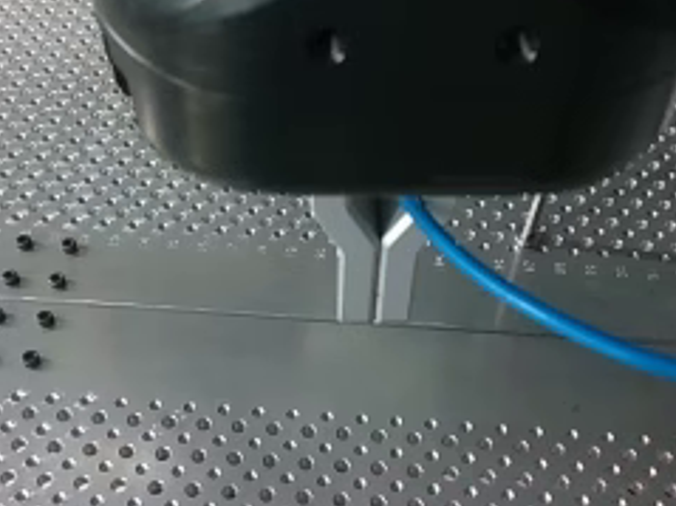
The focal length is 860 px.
Tell me the distance from the viewpoint to the spot at (386,465). approximately 477 mm
Tell me the distance from the viewpoint to the spot at (108,337). approximately 523 mm
Tell me the distance from the viewpoint to the spot at (72,80). approximately 682 mm
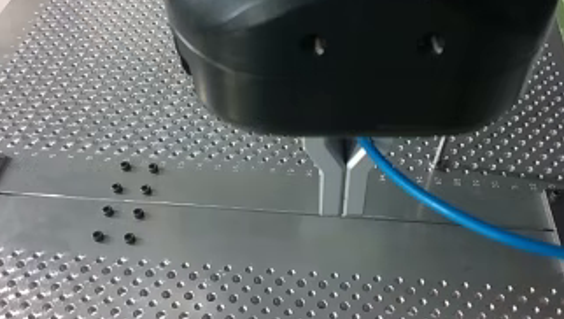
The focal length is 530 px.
Tell me the distance from the viewpoint to the spot at (279,225). approximately 529 mm
Tell me the distance from the viewpoint to the spot at (535,311). approximately 463 mm
Tell me the distance from the viewpoint to the spot at (69,155). approximately 594 mm
